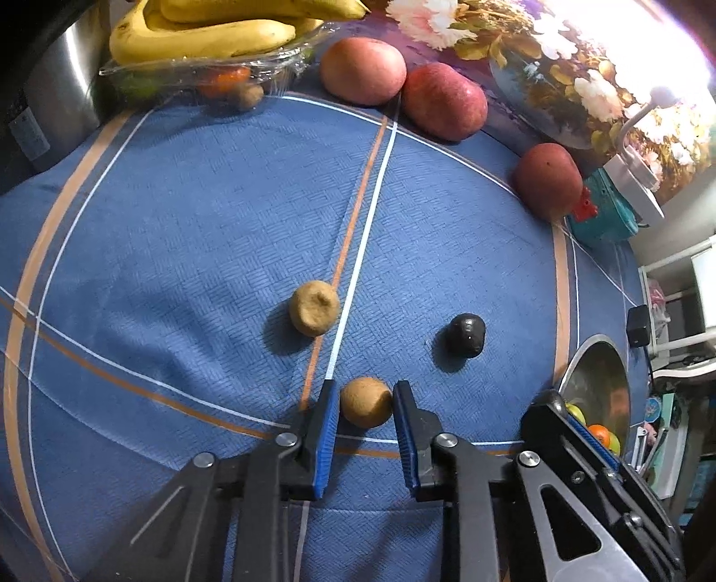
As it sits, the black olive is 0.019 m tall.
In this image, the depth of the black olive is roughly 0.149 m.
